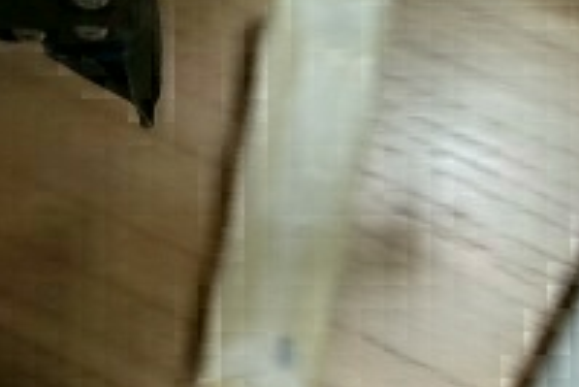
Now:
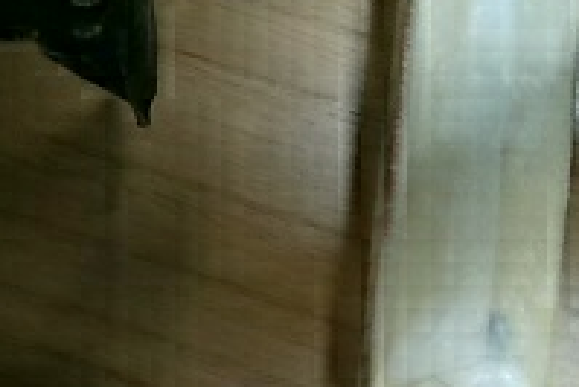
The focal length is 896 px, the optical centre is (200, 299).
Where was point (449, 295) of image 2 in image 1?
[258, 323]
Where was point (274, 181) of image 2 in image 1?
[162, 218]
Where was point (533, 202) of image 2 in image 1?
[321, 265]
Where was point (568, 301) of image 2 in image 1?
[356, 327]
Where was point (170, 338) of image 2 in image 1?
[75, 326]
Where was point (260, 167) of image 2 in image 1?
[153, 206]
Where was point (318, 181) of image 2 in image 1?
[194, 222]
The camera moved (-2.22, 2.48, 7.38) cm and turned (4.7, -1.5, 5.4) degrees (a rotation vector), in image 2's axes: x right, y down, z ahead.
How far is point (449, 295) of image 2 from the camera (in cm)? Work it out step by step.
Same point in image 1: (258, 323)
Lens distortion: small
Without the rotation = (258, 323) rotated by (-4.7, 1.5, -5.4) degrees = (287, 390)
Parallax in x = 287 - 449 = -162 px
Pixels from centre = 287 - 200 = 87 px
Depth = (focal length * move right - pixels from centre * move ahead) / parallax = (896 * (-2.22) - 87 * 7.38) / (-162) = (-1989.12 - 642.06) / (-162) = -2631.18 / (-162) = 16.2 cm
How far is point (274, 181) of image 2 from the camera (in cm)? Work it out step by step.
Same point in image 1: (162, 218)
Lens distortion: small
Without the rotation = (162, 218) rotated by (-4.7, 1.5, -5.4) degrees = (182, 294)
Parallax in y = 294 - 181 = 113 px
Pixels from centre = 294 - 299 = -5 px
Depth = (focal length * move down - pixels from centre * move ahead) / parallax = (896 * 2.48 - (-5) * 7.38) / 113 = (2222.08 - (-36.9)) / 113 = 2258.98 / 113 = 20.0 cm
